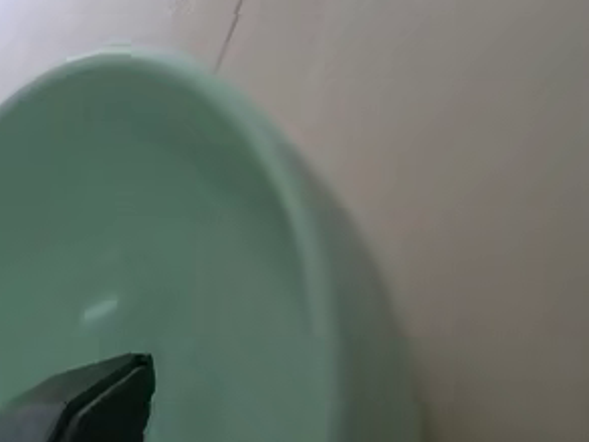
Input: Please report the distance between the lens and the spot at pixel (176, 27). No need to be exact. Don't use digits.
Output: Twenty-three centimetres.
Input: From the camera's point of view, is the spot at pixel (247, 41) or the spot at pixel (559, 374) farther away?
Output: The spot at pixel (247, 41).
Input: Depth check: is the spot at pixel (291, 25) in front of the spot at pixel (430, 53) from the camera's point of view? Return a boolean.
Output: False
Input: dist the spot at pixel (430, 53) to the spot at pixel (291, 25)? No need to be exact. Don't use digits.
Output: Four centimetres.
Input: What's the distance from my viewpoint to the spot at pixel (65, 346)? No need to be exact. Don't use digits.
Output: Seventeen centimetres.
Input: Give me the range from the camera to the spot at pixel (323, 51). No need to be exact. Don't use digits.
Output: Eighteen centimetres.
